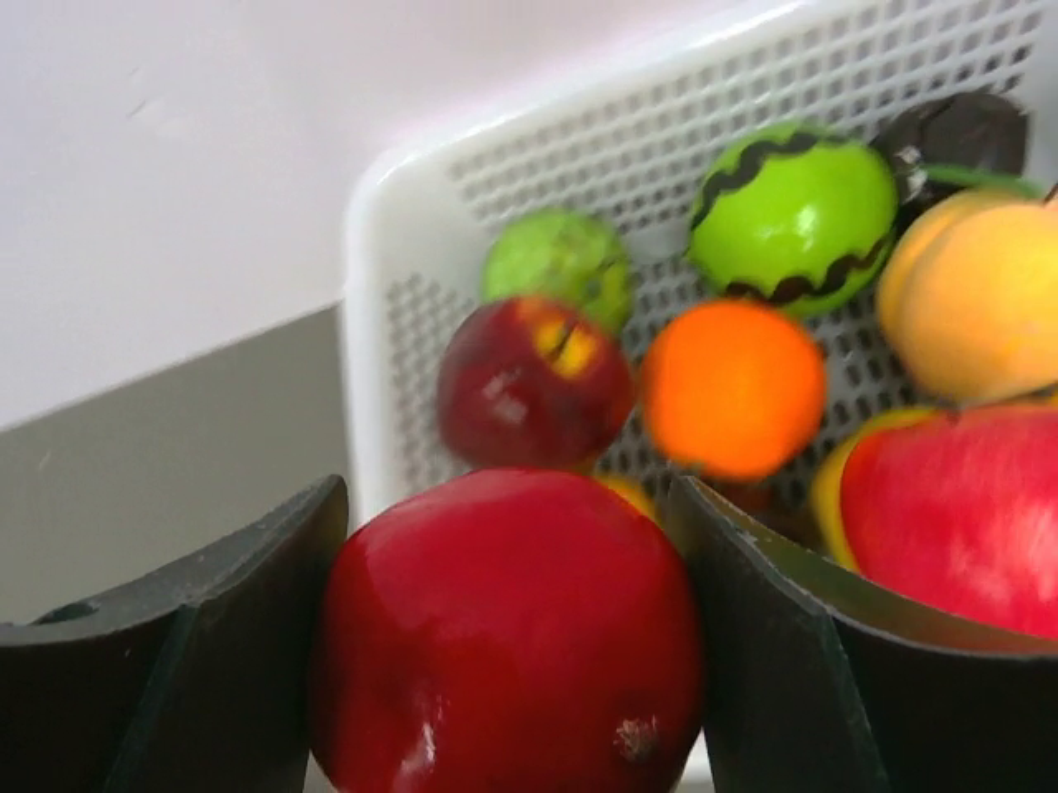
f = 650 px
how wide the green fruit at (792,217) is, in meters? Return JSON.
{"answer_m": 0.078}
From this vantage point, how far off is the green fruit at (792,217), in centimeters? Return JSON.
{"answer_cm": 24.4}
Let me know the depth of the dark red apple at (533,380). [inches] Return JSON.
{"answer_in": 9.0}
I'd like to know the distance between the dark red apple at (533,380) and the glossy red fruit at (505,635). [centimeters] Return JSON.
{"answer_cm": 13.9}
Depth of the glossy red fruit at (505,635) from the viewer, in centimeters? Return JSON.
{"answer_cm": 9.6}
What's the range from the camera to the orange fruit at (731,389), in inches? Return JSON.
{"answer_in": 9.6}
